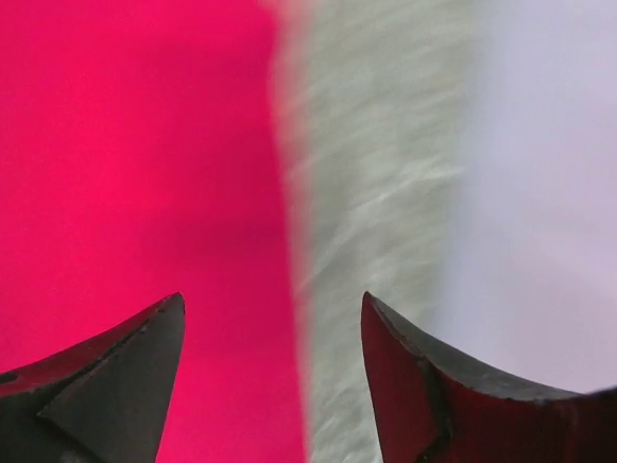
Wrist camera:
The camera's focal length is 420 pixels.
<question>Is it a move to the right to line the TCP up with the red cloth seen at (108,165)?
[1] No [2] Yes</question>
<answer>[1]</answer>
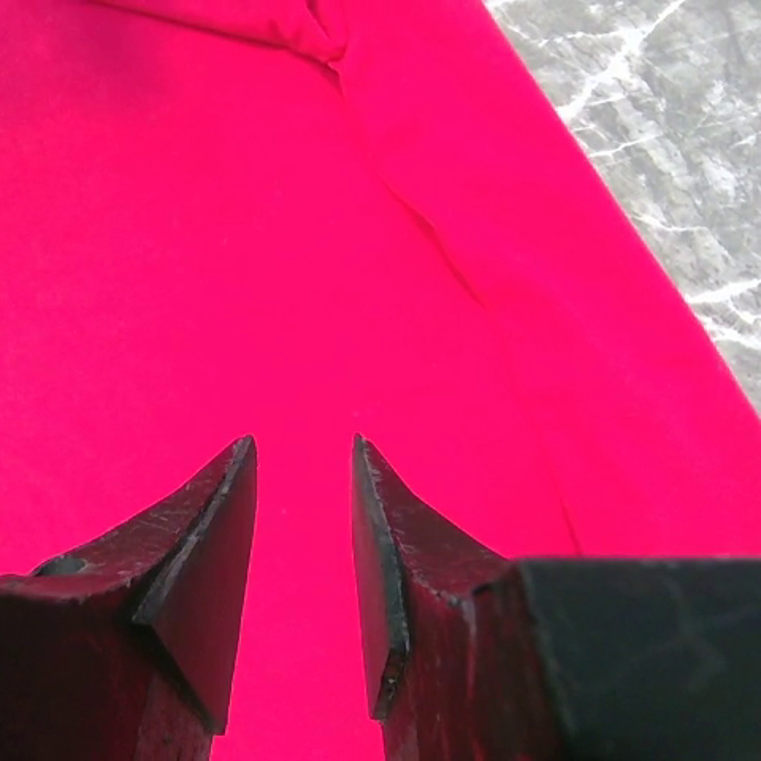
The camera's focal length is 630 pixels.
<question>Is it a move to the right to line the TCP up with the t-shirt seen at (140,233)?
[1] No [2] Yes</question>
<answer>[1]</answer>
